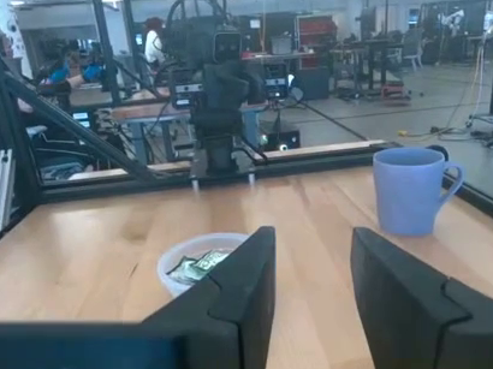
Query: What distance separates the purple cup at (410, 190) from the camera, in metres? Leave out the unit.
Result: 0.481
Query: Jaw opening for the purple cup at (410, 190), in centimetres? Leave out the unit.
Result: 11.0
